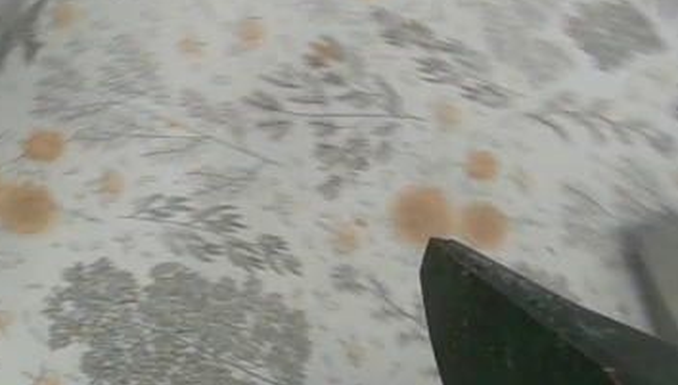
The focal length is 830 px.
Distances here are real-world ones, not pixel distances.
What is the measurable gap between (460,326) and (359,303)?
1.227 feet

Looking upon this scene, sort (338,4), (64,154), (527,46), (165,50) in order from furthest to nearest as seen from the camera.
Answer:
(527,46)
(338,4)
(165,50)
(64,154)

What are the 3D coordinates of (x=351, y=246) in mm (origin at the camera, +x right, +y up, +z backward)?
(5, -32, -512)

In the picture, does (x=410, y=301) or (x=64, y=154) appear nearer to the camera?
(x=64, y=154)

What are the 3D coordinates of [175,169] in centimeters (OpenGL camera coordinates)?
(-9.9, 1.4, -48.3)

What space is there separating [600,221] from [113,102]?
12.72 inches

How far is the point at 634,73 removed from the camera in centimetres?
60.4

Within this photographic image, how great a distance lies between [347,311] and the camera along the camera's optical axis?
0.504 meters

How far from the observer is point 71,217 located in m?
0.457

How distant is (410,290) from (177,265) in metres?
0.144

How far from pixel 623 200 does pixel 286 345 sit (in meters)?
0.250

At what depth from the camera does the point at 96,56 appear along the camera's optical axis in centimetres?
47.8

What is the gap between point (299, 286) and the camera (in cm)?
49.7

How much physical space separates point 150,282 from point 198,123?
0.100 m

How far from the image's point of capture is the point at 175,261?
0.474 meters

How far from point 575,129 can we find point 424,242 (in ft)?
0.448

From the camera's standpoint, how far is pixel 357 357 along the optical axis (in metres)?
0.501

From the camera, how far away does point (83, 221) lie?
459mm

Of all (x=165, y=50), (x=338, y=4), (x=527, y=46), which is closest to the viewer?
(x=165, y=50)

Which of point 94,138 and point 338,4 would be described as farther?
point 338,4

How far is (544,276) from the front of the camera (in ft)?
1.810

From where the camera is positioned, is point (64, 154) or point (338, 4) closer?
point (64, 154)

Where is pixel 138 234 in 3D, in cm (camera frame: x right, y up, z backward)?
(-11.7, -2.5, -46.9)
